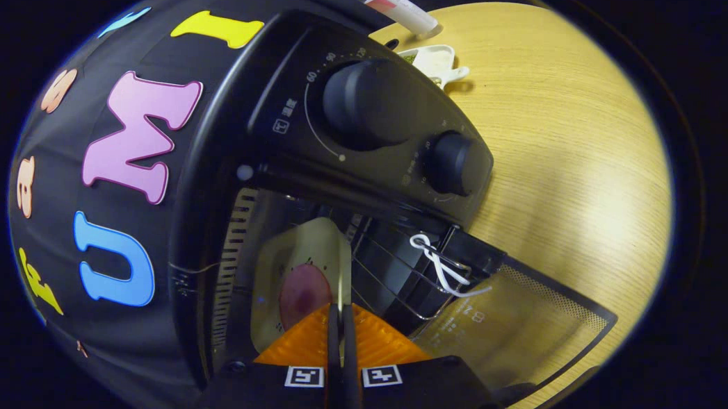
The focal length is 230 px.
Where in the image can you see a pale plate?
(304, 247)

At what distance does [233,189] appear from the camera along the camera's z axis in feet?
0.211

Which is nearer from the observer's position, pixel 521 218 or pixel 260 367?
pixel 260 367

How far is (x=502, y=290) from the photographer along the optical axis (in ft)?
0.476

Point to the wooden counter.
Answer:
[568,164]

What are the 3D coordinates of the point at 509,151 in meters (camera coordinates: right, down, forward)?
(0.133, -0.056, 0.171)

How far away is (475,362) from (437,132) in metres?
0.209

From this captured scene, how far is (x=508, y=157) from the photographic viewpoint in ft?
0.562

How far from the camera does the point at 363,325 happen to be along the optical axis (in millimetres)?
107

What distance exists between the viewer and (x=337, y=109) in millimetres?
67

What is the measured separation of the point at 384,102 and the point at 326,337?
0.392 ft

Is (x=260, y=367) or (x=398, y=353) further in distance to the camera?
(x=398, y=353)

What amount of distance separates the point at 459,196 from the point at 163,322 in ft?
2.782

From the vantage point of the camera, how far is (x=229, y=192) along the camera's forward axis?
6.4 cm

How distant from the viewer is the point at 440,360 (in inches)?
2.44

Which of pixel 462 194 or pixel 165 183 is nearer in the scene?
pixel 462 194

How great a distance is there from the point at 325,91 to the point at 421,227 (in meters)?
0.099

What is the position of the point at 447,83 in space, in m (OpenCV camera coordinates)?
(0.108, -0.172, 0.232)

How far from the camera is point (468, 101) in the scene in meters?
0.210
